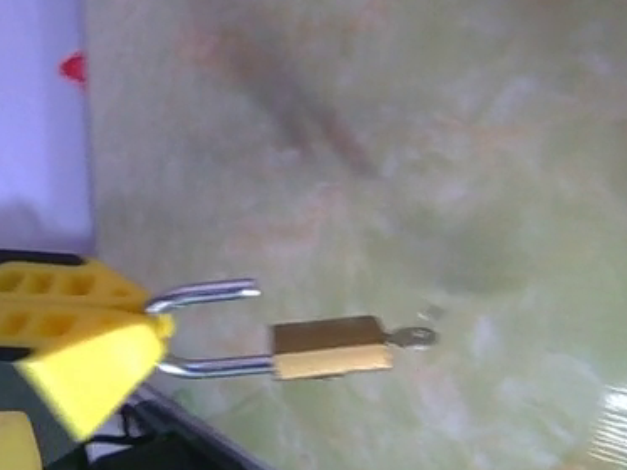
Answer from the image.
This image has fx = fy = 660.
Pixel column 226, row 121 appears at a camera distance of 42.3cm.
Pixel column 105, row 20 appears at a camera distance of 61.3cm.
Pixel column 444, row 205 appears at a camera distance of 26.9cm.
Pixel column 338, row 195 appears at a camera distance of 32.9cm.
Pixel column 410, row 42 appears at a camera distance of 27.5cm.
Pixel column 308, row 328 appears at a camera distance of 23.3cm.
